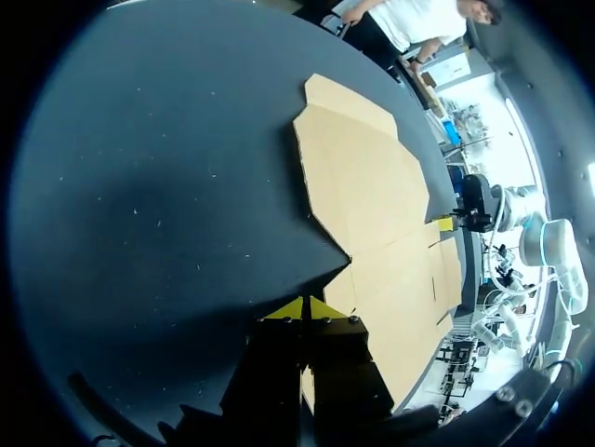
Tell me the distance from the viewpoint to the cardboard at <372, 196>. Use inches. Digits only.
7.1
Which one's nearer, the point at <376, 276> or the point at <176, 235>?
point at <176, 235>
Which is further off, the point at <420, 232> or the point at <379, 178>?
point at <420, 232>
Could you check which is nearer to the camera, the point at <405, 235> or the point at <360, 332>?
point at <360, 332>
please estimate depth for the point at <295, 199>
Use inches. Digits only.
4.9
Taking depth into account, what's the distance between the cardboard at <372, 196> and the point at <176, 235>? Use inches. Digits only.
6.6
